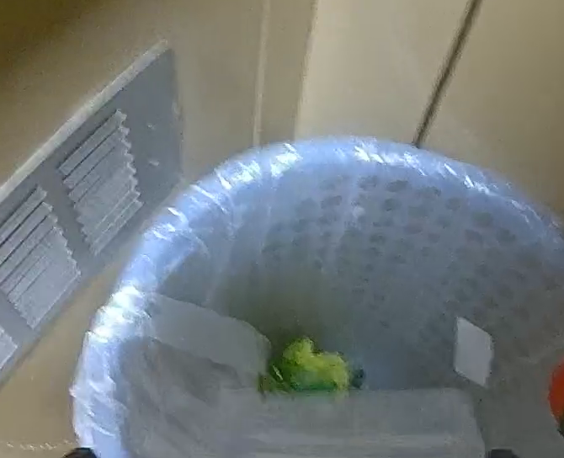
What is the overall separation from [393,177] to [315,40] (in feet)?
0.26

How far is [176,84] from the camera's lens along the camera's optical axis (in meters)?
0.22

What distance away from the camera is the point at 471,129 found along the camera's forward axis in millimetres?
286

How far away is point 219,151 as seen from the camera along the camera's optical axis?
287 mm

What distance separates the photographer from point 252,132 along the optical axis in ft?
1.01

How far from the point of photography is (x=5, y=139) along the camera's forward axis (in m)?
0.15

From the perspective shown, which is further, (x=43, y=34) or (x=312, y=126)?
(x=312, y=126)

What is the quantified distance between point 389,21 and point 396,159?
6.8 cm

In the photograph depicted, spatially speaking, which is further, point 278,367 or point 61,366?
point 278,367

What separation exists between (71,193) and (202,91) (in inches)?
2.73

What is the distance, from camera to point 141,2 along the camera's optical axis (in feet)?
0.57

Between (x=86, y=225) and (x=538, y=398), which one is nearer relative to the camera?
(x=86, y=225)

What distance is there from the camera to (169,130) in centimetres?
23.3

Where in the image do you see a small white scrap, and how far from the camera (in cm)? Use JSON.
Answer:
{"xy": [475, 350], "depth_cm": 35.4}

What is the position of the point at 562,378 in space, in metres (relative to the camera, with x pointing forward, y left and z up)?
(0.194, -0.096, -0.049)

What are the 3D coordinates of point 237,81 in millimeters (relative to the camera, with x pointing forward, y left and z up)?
(260, 19, 63)

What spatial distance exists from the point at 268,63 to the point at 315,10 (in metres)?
0.04

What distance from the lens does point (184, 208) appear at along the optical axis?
0.27m
